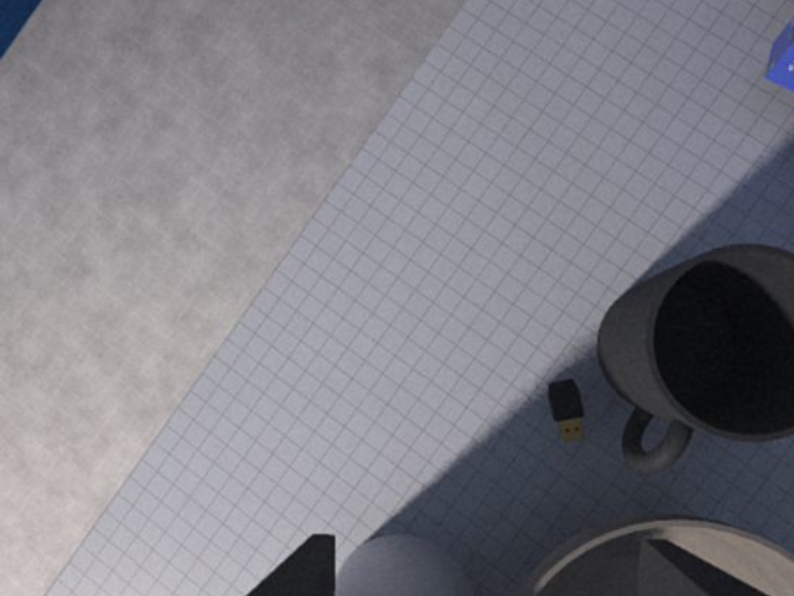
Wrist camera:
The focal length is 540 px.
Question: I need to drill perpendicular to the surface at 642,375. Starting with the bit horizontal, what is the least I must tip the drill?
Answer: about 0 deg

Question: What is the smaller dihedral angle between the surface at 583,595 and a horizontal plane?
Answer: about 0 deg

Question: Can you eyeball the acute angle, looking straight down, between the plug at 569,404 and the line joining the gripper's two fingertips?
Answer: about 78 deg

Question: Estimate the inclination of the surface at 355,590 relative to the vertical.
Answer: about 0 deg

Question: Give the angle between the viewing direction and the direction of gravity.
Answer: about 9 deg

